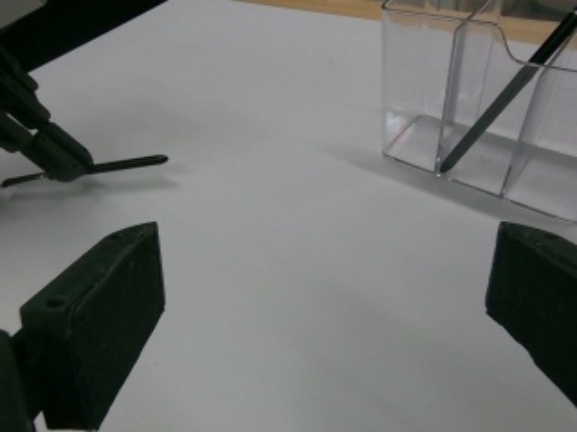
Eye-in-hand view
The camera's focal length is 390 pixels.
### Work out which of the spot at pixel (565,184) and the spot at pixel (26,287) is closer to the camera.
spot at pixel (565,184)

### What's the distance from my viewpoint to the spot at pixel (188,74) in cm? Roughly is fine.
42

### nearer the camera? the spot at pixel (56,117) or the spot at pixel (512,409)
spot at pixel (512,409)

